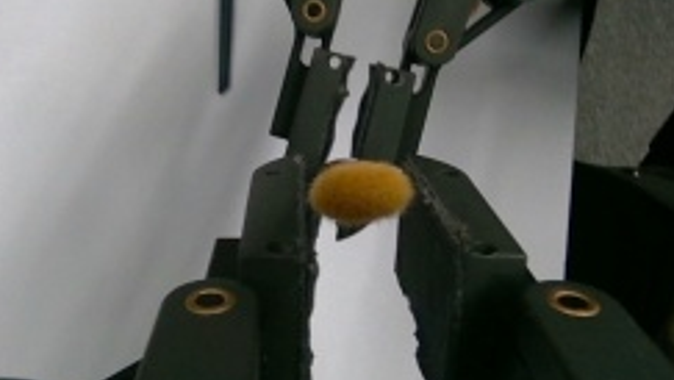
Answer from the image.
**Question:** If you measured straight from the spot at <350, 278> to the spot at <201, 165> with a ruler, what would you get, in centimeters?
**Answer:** ~8.3 cm

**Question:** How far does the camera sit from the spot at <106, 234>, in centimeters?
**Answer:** ~24.6 cm

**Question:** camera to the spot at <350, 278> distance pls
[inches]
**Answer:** ~10.1 in

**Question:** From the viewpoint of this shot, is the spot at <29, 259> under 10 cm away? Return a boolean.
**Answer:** false

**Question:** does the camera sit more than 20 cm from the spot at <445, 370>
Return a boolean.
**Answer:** false

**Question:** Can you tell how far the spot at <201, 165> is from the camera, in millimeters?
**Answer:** ~267 mm

